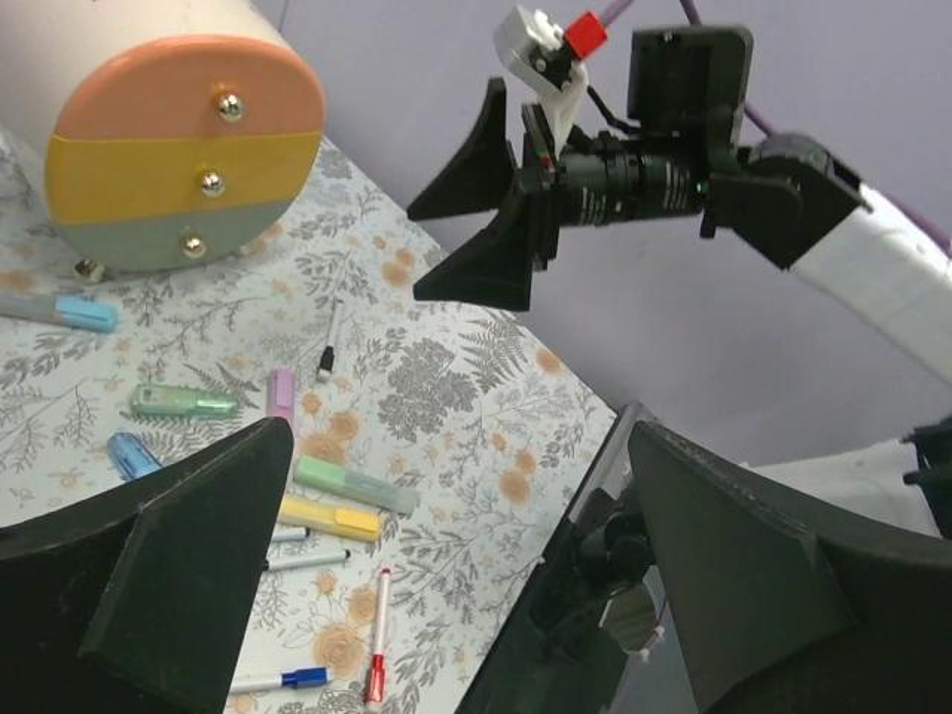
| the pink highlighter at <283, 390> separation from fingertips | 439 mm |
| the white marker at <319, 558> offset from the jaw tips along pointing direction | 104 mm |
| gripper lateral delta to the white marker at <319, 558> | 122 mm left |
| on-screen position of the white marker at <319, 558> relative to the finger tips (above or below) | below |
